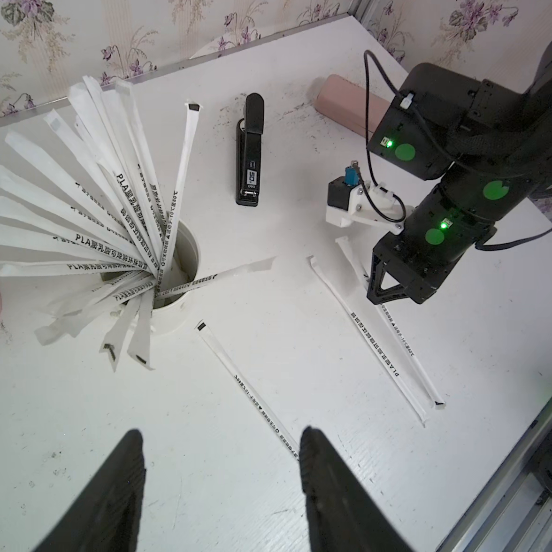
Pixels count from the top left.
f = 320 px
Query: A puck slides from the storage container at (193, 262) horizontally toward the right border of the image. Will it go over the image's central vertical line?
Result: yes
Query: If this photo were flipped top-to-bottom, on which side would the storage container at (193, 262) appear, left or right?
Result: left
